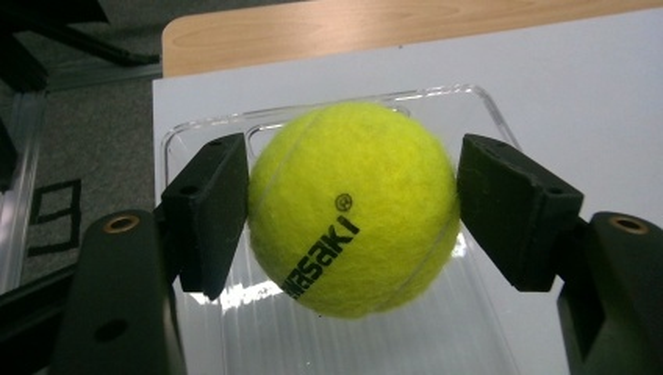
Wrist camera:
pixel column 30, row 128 z-depth:
101.5 cm.
camera depth of pixel column 307, row 321:
18.3 cm.
measured depth of pixel column 19, row 22:
91.6 cm.
distance from camera to pixel column 591, row 96:
27.2 cm.
nearer of pixel column 602, row 228 and pixel column 440, row 292:
Pixel column 602, row 228.
pixel column 588, row 78 distance to camera:
28.1 cm.
